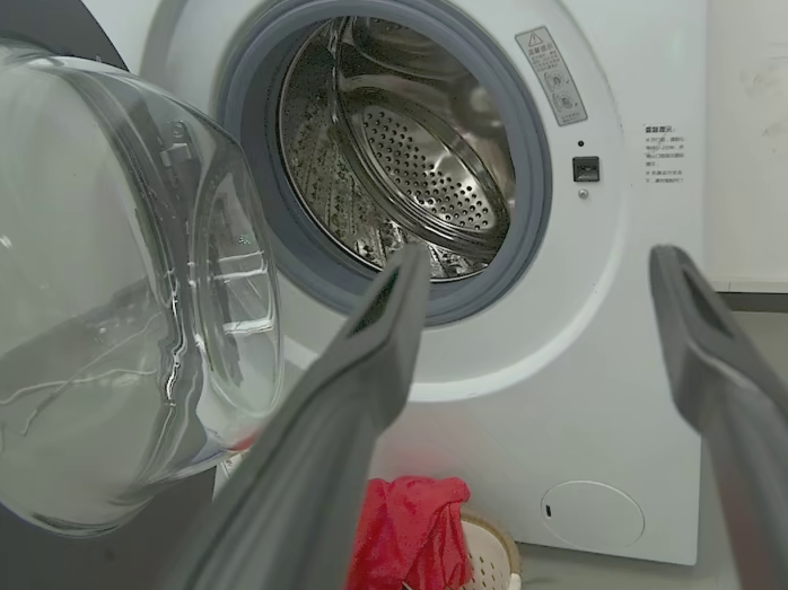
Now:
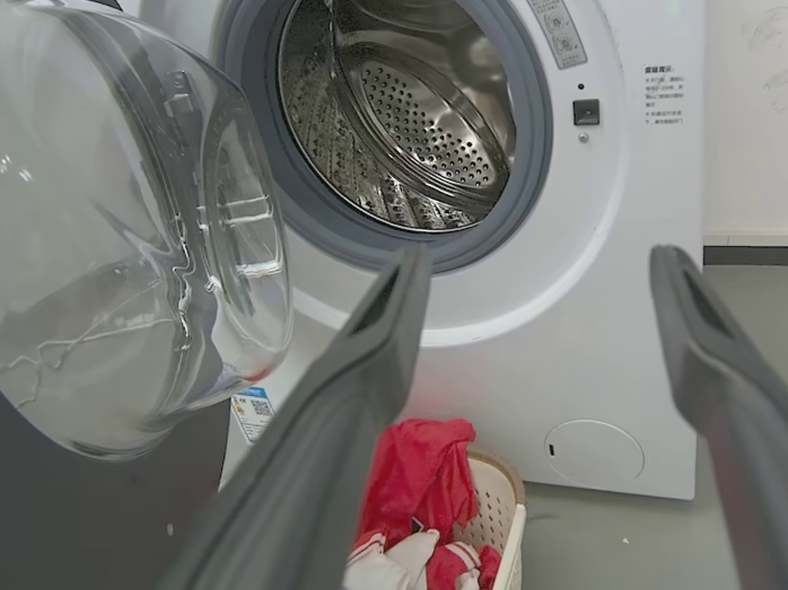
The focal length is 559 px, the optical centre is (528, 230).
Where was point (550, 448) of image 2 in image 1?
[546, 509]
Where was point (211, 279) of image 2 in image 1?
[197, 338]
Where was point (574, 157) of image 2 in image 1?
[573, 212]
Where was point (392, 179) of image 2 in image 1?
[390, 222]
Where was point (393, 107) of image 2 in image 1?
[394, 150]
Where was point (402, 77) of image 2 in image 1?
[403, 121]
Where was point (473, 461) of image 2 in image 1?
[466, 524]
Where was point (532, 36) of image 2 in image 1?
[532, 93]
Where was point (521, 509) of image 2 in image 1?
[515, 578]
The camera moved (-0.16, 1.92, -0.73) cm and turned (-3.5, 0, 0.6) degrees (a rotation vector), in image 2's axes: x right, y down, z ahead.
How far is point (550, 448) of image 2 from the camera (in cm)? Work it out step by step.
In image 1: (546, 509)
Lens distortion: small
Without the rotation = (546, 509) rotated by (3.5, 0, -0.6) degrees = (548, 467)
Shift in y = 467 - 448 = 19 px
Pixels from centre = 467 - 230 = 237 px
Depth = (focal length × move down - pixels from centre × move ahead) / shift = (559 × 1.92 - 237 × (-0.73)) / 19 = (1073.28 - (-173.01)) / 19 = 1246.29 / 19 = 65.6 cm
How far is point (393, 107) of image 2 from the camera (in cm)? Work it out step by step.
In image 1: (394, 150)
Lens distortion: small
Without the rotation = (394, 150) rotated by (3.5, 0, -0.6) degrees = (392, 116)
Shift in y = 116 - 107 = 9 px, too small to triangulate
Estimated depth ≈ 91.6 cm
